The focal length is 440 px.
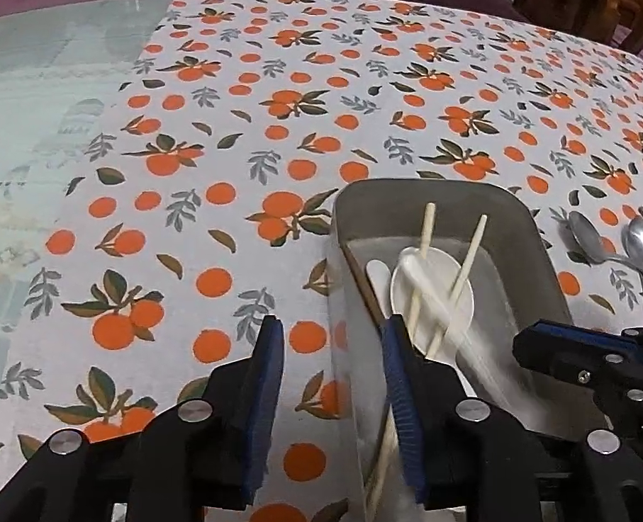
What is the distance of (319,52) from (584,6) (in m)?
0.675

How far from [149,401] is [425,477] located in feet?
0.594

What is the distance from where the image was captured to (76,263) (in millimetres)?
255

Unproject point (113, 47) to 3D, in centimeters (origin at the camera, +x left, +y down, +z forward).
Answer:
(24.6, -24.2, 42.3)

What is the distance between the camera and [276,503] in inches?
7.42

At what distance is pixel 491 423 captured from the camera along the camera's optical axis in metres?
0.079

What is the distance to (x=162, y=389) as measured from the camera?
216 mm

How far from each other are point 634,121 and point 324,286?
483mm

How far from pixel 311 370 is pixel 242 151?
0.597 feet

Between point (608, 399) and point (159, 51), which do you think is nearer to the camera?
point (608, 399)

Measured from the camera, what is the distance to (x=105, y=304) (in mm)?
241

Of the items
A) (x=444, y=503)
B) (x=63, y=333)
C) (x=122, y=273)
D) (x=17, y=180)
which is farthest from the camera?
(x=17, y=180)

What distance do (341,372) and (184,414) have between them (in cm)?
14.5

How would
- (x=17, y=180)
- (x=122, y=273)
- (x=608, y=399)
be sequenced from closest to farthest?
(x=608, y=399) < (x=122, y=273) < (x=17, y=180)

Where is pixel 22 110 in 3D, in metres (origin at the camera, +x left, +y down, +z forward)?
(0.310, -0.145, 0.351)

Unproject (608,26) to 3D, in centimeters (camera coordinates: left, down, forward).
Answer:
(-56.0, -44.3, 62.0)

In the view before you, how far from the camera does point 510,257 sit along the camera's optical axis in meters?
0.263

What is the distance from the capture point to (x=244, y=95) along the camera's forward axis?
1.232 feet

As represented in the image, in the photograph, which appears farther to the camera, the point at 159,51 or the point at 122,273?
the point at 159,51

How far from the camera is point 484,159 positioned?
13.84 inches

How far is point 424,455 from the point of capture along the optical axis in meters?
0.078

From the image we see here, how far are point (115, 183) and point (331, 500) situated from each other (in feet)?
0.848
